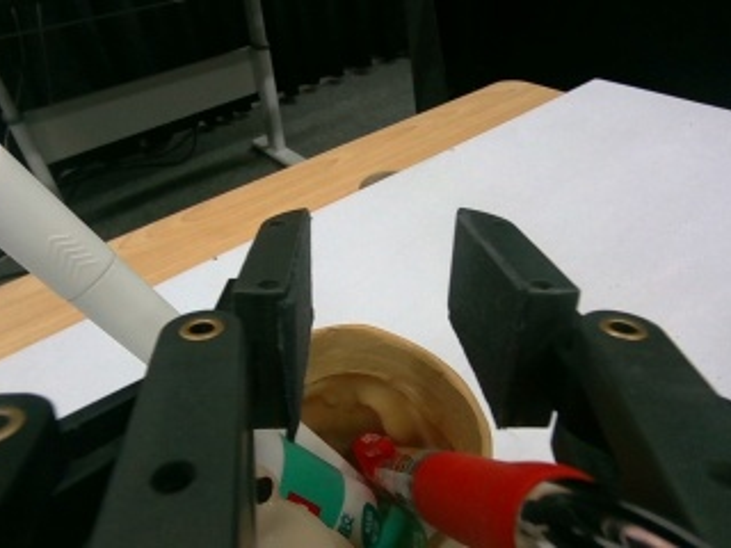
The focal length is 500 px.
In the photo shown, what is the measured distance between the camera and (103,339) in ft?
0.805

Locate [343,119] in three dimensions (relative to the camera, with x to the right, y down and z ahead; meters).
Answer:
(-0.094, -0.655, 2.105)

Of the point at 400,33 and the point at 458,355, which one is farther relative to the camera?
the point at 400,33

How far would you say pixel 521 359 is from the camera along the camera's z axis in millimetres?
84

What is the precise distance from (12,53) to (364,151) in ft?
5.213

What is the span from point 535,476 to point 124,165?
7.112ft

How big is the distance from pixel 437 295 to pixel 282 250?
0.177 metres

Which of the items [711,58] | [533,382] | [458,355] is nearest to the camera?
[533,382]

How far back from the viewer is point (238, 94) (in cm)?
169.4

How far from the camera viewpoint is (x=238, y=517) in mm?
47

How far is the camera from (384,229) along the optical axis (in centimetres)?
30.7

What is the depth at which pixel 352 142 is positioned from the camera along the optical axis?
0.445 metres

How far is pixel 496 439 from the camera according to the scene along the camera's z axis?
0.193 metres

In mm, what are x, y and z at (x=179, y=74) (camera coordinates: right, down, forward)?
(-588, -631, 1539)

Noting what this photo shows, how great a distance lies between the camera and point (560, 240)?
0.288 metres

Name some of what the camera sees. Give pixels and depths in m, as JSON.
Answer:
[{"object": "green-labelled pen", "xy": [320, 489], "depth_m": 0.107}, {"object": "red marker", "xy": [476, 480], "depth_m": 0.073}, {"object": "white pen", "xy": [58, 259], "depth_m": 0.088}]

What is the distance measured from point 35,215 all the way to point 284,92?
2371 mm

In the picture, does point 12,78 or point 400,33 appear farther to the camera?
point 400,33
